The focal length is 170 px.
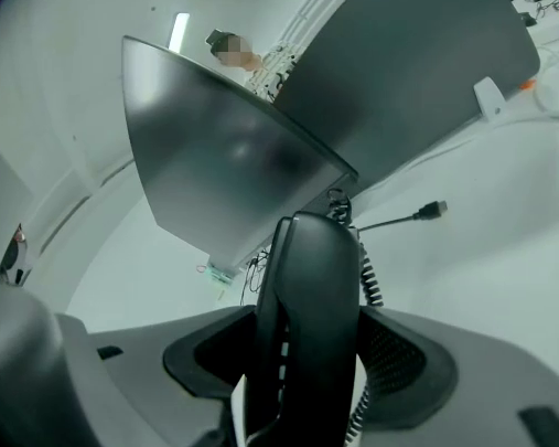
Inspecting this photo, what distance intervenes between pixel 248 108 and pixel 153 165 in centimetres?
25.7

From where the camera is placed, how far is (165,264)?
185.3 cm

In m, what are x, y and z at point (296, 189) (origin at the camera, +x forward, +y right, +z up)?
(0.240, 0.024, 0.050)

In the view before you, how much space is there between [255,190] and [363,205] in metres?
0.226

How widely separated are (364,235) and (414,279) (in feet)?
0.434

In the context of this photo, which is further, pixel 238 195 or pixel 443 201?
pixel 238 195

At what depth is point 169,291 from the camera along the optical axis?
1.678m

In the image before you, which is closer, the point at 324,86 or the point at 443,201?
the point at 443,201

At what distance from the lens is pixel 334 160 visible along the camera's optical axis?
0.183 metres

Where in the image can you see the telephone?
(313, 280)

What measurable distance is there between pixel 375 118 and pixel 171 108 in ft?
0.995

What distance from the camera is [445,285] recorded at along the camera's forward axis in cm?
11.4

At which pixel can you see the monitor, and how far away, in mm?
(224, 165), 247 mm

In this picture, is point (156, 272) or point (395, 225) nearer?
point (395, 225)

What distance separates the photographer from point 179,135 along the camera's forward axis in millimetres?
222

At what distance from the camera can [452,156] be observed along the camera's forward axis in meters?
0.165

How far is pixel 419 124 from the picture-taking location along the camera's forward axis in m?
0.189

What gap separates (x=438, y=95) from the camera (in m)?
0.142

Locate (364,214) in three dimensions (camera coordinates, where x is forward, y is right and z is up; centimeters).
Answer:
(30.8, 17.0, 1.9)
